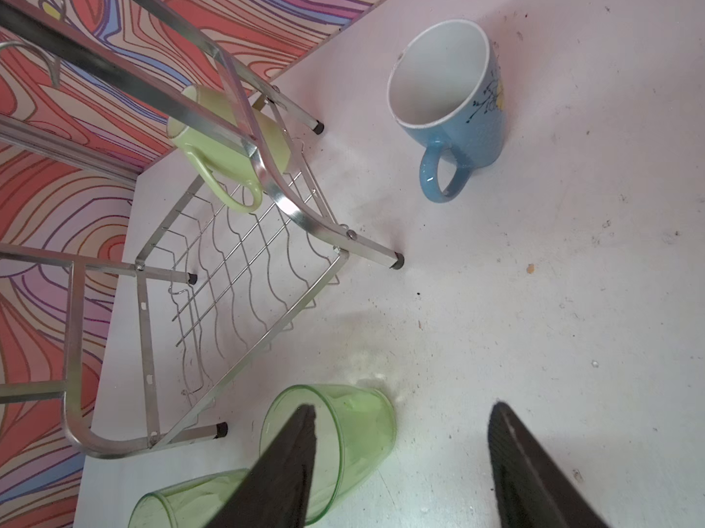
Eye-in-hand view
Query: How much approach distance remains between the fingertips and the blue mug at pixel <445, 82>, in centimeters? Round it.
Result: 25 cm
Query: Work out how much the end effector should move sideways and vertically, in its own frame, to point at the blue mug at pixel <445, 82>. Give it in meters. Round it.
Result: 0.05 m to the right, 0.07 m up
